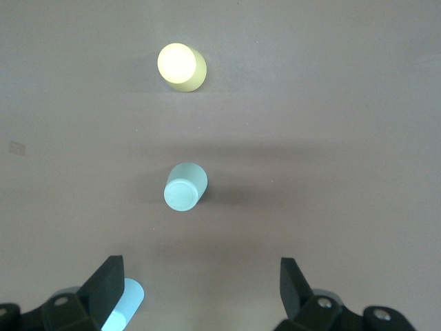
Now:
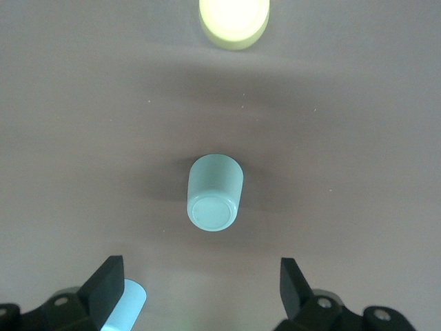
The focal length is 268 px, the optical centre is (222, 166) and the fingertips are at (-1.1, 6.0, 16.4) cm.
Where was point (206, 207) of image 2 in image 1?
[176, 192]
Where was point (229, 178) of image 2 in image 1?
[192, 173]
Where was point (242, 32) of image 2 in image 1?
[183, 77]
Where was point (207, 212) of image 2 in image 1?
[177, 196]
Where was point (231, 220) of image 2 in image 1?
[194, 200]
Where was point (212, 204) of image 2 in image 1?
[180, 189]
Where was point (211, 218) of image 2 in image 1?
[181, 200]
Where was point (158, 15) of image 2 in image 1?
[138, 76]
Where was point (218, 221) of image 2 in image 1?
[186, 202]
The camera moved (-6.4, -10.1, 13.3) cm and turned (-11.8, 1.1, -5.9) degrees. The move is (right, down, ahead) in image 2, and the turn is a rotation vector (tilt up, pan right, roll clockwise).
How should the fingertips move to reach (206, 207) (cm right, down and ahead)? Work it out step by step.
In image 1: (176, 192)
Lens distortion: small
Without the rotation = (176, 192) rotated by (11.8, -1.1, 5.9) degrees = (171, 132)
Parallax in y = 132 - 207 = -75 px
Pixels from centre = 132 - 166 = -34 px
Depth = (focal length × move down - pixels from centre × move ahead) / parallax = (268 × (-10.1) - (-34) × 13.3) / (-75) = (-2706.8 - (-452.2)) / (-75) = -2254.6 / (-75) = 30.1 cm
Right of the camera = (x - centre x) × depth / focal length = (206 - 222) × 30.1 / 268 = -1.8 cm
Down from the camera = (y - centre y) × depth / focal length = (207 - 166) × 30.1 / 268 = 4.6 cm
From the fingertips = (right, down, depth) - fingertips = (-1.8, 4.6, 30.1) - (-1.1, 6.0, 16.4) = (-0.7, -1.4, 13.7) cm
Between the fingers? no
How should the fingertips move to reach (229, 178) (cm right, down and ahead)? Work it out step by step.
In image 1: (192, 173)
Lens distortion: small
Without the rotation = (192, 173) rotated by (11.8, -1.1, 5.9) degrees = (189, 114)
Parallax in y = 114 - 178 = -64 px
Pixels from centre = 114 - 166 = -52 px
Depth = (focal length × move down - pixels from centre × move ahead) / parallax = (268 × (-10.1) - (-52) × 13.3) / (-64) = (-2706.8 - (-691.6)) / (-64) = -2015.2 / (-64) = 31.5 cm
Right of the camera = (x - centre x) × depth / focal length = (229 - 222) × 31.5 / 268 = 0.8 cm
Down from the camera = (y - centre y) × depth / focal length = (178 - 166) × 31.5 / 268 = 1.4 cm
From the fingertips = (right, down, depth) - fingertips = (0.8, 1.4, 31.5) - (-1.1, 6.0, 16.4) = (1.9, -4.6, 15.1) cm
Between the fingers? no
